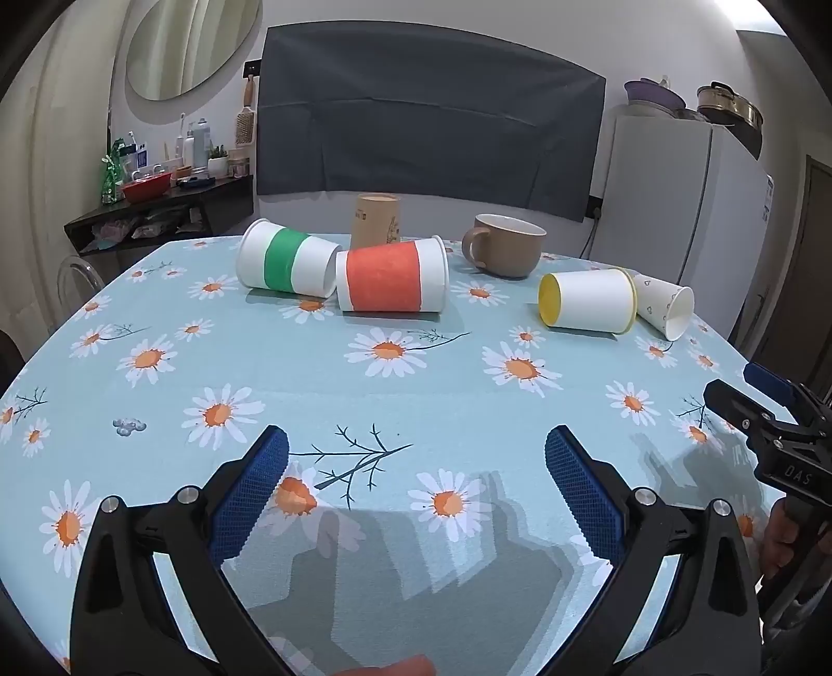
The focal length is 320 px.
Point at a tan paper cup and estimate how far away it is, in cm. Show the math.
Position in the image: (375, 221)
Edge pixels: (352, 221), (399, 221)
Apparent size = 399 - 352 = 47 px
Physical size ≈ 5.4 cm
Distance from the camera = focal length · physical size / apparent size = 320 · 5.4 / 47 = 36.8 cm
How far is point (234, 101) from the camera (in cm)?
69.2
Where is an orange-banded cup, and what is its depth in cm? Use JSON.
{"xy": [393, 283], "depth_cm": 25.6}
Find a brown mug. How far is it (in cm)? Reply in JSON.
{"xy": [502, 244], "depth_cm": 37.1}
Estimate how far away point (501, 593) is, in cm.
10.2
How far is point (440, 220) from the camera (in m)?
1.01
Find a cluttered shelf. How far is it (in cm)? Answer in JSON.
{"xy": [166, 192], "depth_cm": 65.2}
